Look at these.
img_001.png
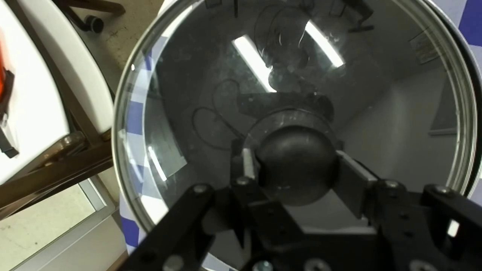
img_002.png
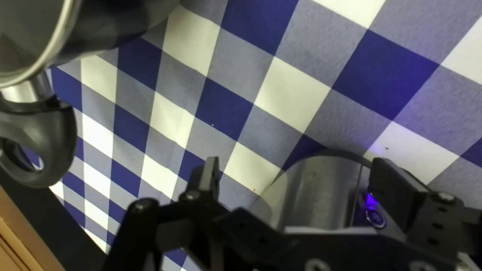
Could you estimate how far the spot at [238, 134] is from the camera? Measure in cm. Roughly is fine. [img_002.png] 23
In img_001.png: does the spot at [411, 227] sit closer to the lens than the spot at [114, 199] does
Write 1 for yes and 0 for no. 1
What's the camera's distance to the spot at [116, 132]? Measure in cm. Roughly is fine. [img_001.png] 20
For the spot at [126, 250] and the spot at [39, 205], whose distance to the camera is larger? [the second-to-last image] spot at [39, 205]
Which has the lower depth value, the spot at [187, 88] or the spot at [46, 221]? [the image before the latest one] spot at [187, 88]
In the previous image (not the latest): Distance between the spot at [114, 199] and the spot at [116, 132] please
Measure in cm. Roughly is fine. 116
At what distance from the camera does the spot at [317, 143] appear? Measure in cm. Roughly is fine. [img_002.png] 20
